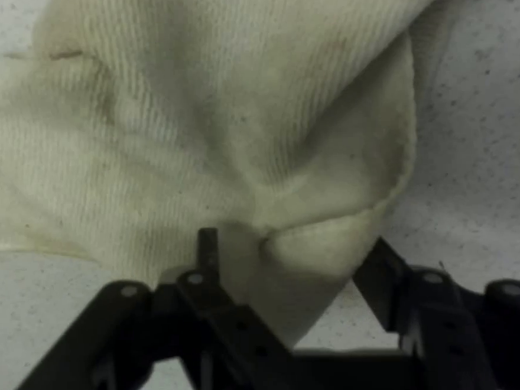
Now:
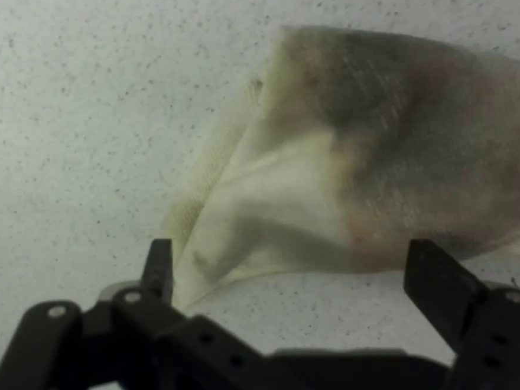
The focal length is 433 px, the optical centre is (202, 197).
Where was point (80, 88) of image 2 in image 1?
out of view
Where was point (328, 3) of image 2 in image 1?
out of view
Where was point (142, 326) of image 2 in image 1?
on the gripper
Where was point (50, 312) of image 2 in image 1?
on the gripper
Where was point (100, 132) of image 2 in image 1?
out of view
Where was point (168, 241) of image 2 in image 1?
on the gripper
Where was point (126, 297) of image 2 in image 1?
on the gripper
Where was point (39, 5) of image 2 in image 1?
out of view
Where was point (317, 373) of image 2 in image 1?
on the gripper
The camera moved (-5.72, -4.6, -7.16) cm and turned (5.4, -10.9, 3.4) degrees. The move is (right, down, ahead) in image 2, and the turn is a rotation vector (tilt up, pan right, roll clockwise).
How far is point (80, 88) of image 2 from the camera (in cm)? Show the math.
Same point in image 1: out of view, so can't triangulate
Estimated depth ≈ 22.6 cm
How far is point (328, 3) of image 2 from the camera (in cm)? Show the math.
Same point in image 1: out of view, so can't triangulate
Estimated depth ≈ 17.8 cm
